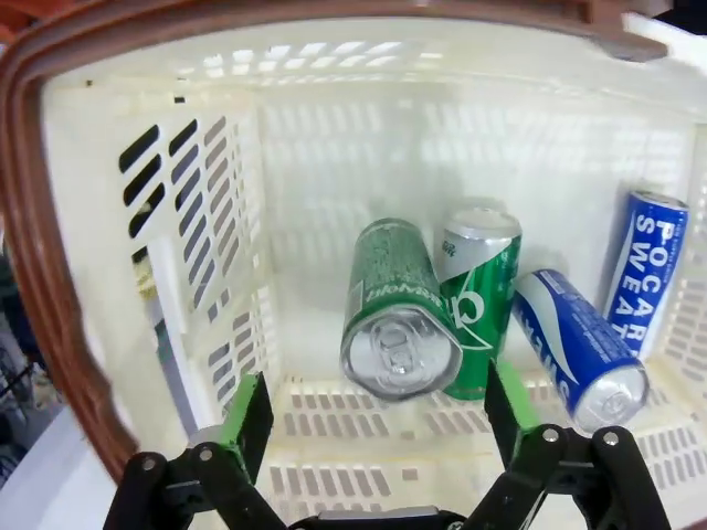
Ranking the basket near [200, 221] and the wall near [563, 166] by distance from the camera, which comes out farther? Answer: The wall.
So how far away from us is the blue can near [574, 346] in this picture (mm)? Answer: 207 millimetres.
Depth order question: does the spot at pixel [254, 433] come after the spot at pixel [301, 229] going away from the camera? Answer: No.
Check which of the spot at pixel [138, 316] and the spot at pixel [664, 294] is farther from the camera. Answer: The spot at pixel [664, 294].
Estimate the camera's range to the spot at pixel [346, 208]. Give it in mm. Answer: 280 millimetres.
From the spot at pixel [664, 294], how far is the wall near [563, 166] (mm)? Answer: 129 millimetres.
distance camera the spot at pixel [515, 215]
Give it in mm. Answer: 277 millimetres.
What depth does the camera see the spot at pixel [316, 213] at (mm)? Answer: 282 millimetres.
